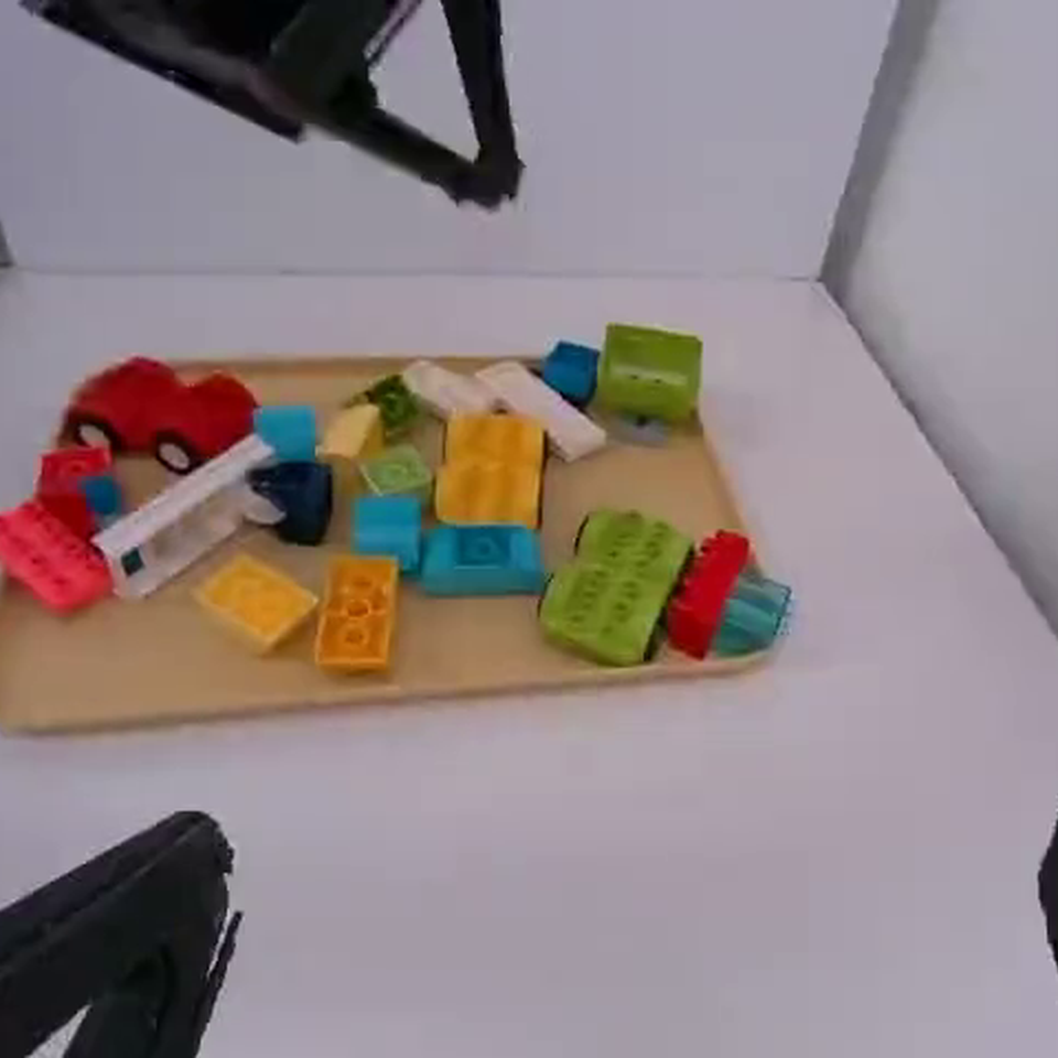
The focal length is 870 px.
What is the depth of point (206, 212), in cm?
61.6
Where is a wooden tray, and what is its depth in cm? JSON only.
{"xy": [120, 662], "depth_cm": 39.7}
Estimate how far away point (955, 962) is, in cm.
35.5
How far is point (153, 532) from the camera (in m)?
0.404
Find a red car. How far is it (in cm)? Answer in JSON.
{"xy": [135, 406], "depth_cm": 48.0}
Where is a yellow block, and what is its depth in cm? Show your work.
Pixel: (247, 596)
Edges: (234, 629), (275, 571)
Span in the image = sqrt((275 - 234)^2 + (629 - 571)^2) = 71 px
Actual span ≈ 3.4 cm
Distance from the camera = focal length * actual span / span in the image = 870 * 3.4 / 71 = 41.7 cm
